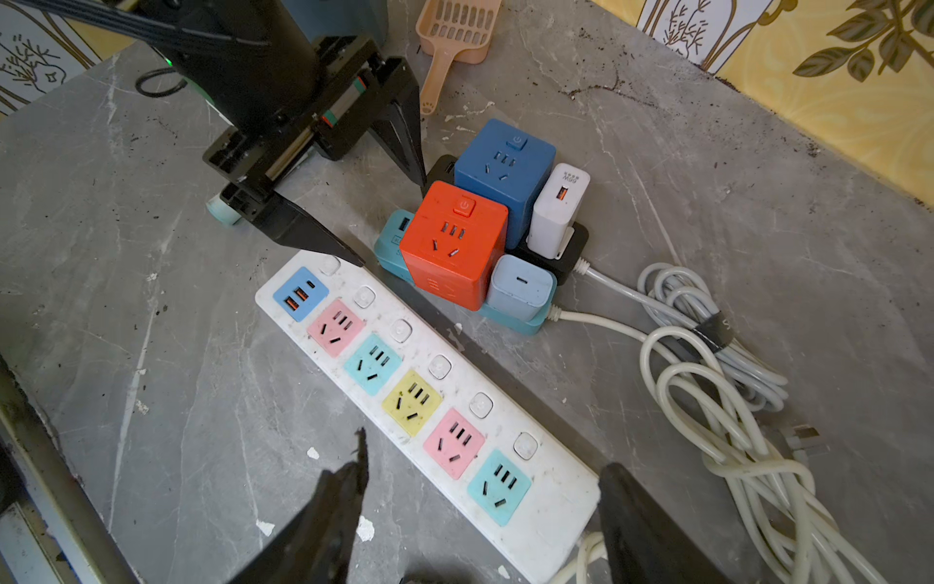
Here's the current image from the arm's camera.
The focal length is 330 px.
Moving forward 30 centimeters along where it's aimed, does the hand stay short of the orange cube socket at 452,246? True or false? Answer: False.
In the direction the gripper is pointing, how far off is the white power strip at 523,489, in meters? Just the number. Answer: 0.086
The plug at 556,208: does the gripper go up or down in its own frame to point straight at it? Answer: up
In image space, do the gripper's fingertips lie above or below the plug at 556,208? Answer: Below.
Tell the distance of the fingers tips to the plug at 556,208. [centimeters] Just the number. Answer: 19.3
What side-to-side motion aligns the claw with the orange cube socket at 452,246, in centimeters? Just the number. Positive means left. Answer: 1.6
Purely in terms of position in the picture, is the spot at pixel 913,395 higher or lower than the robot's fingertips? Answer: Higher.
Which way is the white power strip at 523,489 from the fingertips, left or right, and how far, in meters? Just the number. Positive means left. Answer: -0.033
